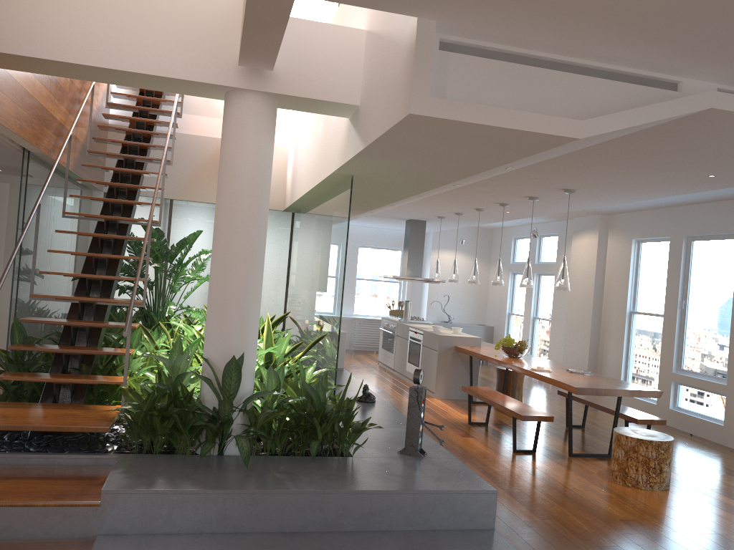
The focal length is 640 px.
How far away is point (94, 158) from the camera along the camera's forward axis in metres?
6.98

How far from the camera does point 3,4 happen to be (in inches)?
138

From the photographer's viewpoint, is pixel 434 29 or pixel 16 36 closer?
pixel 434 29

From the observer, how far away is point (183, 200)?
25.8ft

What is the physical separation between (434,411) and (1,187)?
19.0 feet

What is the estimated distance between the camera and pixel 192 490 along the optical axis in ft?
10.5

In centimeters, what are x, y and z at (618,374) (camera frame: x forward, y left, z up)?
(880, -348, -138)

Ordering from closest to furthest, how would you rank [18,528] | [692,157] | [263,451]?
[18,528]
[263,451]
[692,157]

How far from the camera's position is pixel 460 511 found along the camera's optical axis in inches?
139

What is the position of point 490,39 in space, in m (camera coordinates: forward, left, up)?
(3.08, -0.60, 1.14)

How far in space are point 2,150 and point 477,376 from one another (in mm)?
5988

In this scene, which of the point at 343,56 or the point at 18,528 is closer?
the point at 18,528

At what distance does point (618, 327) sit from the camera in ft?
29.1

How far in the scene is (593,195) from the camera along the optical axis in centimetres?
648

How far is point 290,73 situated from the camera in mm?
3877

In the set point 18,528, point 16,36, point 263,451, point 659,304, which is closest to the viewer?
point 18,528

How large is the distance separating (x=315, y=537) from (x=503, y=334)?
9.50 m

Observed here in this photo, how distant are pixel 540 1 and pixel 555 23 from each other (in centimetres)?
25

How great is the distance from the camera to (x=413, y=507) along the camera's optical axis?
346cm

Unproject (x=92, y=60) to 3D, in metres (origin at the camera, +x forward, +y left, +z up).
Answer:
(3.61, 1.56, 1.22)

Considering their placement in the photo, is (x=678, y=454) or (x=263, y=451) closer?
(x=263, y=451)

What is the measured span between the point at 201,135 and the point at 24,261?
10.8ft

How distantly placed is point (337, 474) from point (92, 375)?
1.88 metres
